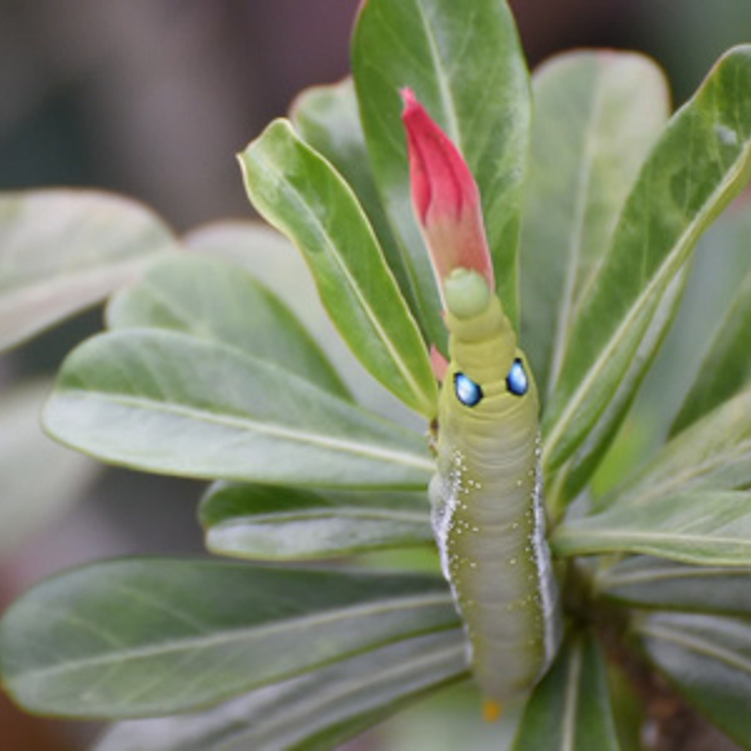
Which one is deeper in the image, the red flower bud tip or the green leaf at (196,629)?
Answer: The green leaf is further away.
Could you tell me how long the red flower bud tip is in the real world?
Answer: I'd say 0.027 meters.
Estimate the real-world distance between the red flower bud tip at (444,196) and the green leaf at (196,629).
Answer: My estimate is 0.111 meters.
